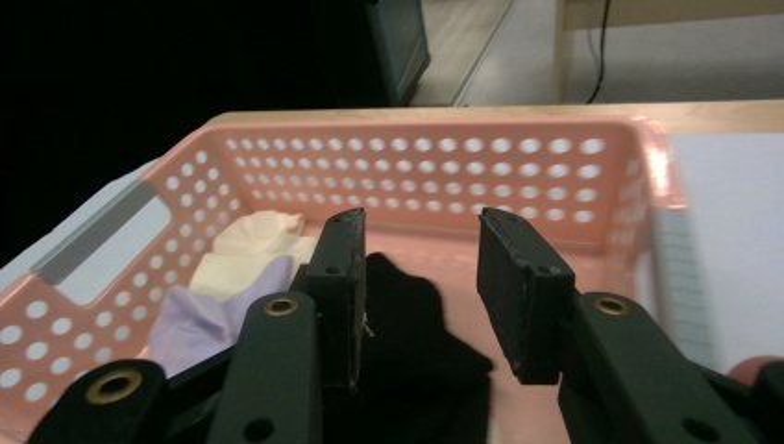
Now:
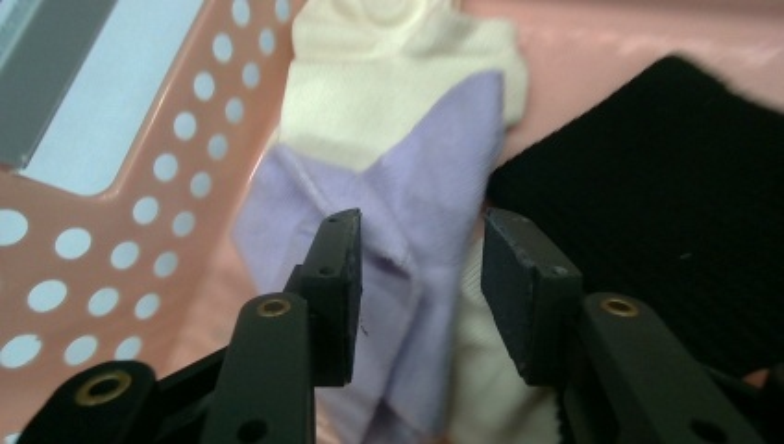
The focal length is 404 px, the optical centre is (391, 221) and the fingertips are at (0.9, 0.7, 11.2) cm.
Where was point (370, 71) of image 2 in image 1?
[245, 258]
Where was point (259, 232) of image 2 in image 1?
[163, 338]
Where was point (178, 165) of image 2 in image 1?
[129, 299]
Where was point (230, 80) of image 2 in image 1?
[171, 261]
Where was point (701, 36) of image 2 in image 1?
[396, 245]
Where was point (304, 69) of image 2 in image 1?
[211, 257]
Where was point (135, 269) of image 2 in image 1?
[86, 351]
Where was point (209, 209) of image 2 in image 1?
[140, 329]
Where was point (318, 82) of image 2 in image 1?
[217, 262]
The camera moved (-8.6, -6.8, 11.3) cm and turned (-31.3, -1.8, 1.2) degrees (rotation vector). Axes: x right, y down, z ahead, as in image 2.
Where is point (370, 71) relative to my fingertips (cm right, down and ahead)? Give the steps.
Match in image 1: (245, 258)
Lens distortion: small
Without the rotation = (245, 258) rotated by (31.3, 1.8, -1.2) degrees = (243, 28)
Disparity in x = 243 - 370 = -127 px
Pixels from centre = 243 - 391 = -148 px
Depth = (focal length × move right - pixels from centre × move ahead) / disparity = (404 × (-8.6) - (-148) × 11.3) / (-127) = (-3474.4 - (-1672.4)) / (-127) = -1802 / (-127) = 14.2 cm
Right of the camera = (x - centre x) × depth / focal length = (370 - 391) × 14.2 / 404 = -0.7 cm
Down from the camera = (y - centre y) × depth / focal length = (71 - 221) × 14.2 / 404 = -5.3 cm
Offset = (right, down, depth) - fingertips = (-0.7, -5.3, 14.2) - (0.9, 0.7, 11.2) = (-1.6, -6.0, 3.0) cm
Would the fingertips close on that exact spot? no
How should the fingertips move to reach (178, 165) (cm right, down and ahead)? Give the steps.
Match in image 1: (129, 299)
Lens distortion: small
Without the rotation = (129, 299) rotated by (31.3, 1.8, -1.2) degrees = (135, 77)
Disparity in y = 77 - 165 = -88 px
Pixels from centre = 77 - 221 = -144 px
Depth = (focal length × move down - pixels from centre × move ahead) / disparity = (404 × (-6.8) - (-144) × 11.3) / (-88) = (-2747.2 - (-1627.2)) / (-88) = -1120 / (-88) = 12.7 cm
Right of the camera = (x - centre x) × depth / focal length = (178 - 391) × 12.7 / 404 = -6.7 cm
Down from the camera = (y - centre y) × depth / focal length = (165 - 221) × 12.7 / 404 = -1.8 cm
Offset = (right, down, depth) - fingertips = (-6.7, -1.8, 12.7) - (0.9, 0.7, 11.2) = (-7.6, -2.5, 1.5) cm
Would the fingertips close on that exact spot? no
